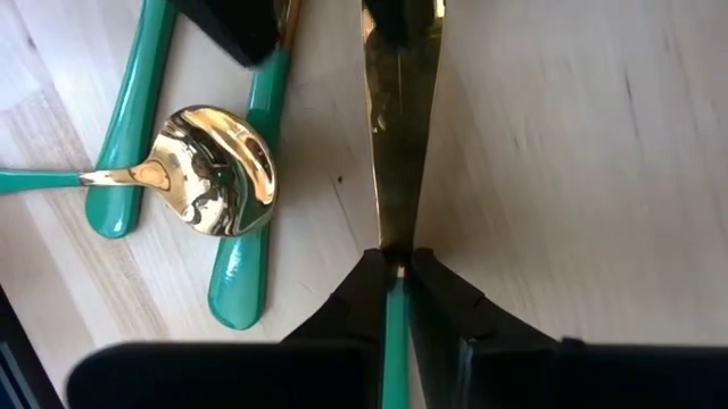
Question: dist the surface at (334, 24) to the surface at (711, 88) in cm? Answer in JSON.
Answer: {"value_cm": 9.7}

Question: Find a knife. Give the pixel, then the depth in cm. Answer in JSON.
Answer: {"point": [398, 148], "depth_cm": 10.1}

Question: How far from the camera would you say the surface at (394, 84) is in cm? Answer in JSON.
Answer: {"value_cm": 9.6}

